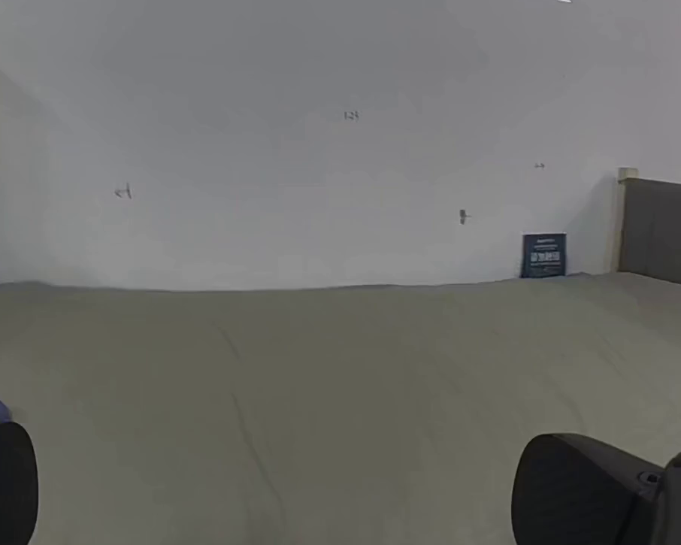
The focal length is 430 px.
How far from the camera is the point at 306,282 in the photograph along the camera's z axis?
3.954 ft

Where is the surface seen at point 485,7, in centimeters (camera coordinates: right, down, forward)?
(46.1, -77.3, 107.3)

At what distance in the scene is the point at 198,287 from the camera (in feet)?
3.819

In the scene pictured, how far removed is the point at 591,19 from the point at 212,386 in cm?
155.2

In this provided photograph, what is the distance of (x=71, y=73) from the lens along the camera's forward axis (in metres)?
0.944

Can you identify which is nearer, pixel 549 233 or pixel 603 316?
pixel 603 316

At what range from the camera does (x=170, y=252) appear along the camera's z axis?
44.34 inches

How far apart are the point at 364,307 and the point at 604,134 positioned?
40.29 inches

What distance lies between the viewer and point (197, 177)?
108.4 cm

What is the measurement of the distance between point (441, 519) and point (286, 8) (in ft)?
3.820

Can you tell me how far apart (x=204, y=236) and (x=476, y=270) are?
81.2 centimetres

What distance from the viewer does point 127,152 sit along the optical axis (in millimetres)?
1034

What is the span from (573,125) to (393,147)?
24.86 inches

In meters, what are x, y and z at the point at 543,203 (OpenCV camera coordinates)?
(0.649, -0.205, 1.259)

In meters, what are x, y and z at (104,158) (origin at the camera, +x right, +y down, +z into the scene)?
(-0.651, -0.312, 1.027)

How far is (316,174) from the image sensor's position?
1132mm

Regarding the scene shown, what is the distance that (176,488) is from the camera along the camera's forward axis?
0.405 m

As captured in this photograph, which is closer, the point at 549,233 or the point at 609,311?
the point at 609,311

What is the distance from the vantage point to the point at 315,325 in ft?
2.910

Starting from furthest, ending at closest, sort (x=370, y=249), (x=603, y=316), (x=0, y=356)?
(x=370, y=249) → (x=603, y=316) → (x=0, y=356)

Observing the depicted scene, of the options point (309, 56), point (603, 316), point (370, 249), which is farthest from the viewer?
point (370, 249)

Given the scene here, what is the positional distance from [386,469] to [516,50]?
1205mm

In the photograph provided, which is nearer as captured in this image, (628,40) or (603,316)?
(603,316)
